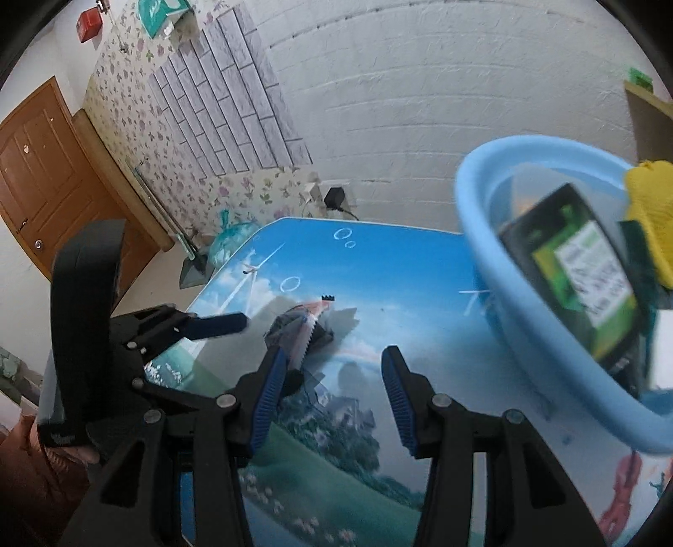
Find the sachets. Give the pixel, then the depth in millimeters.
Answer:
(303, 330), 165 millimeters

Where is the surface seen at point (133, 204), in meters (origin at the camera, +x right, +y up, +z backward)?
(-1.520, 0.601, -1.452)

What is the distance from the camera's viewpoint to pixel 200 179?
3.409 feet

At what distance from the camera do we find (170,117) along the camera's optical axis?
765mm

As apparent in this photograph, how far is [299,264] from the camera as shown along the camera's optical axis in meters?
0.270

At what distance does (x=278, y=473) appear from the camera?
0.134 metres

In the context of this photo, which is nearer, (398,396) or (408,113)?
(398,396)

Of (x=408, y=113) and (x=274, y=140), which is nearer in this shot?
(x=408, y=113)

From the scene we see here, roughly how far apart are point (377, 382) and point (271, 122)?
79.0cm

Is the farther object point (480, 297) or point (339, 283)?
point (339, 283)

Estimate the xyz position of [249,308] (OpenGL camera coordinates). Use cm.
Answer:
(-8.4, -2.5, -24.8)

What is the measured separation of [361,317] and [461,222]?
11.7 centimetres

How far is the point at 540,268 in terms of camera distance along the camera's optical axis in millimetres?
86

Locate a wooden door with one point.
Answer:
(38,176)

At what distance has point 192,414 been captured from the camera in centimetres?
6.8

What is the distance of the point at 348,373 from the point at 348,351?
0.018 m

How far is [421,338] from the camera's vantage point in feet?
0.571

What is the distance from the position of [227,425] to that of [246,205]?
44.55 inches

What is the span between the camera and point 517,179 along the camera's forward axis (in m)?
0.122
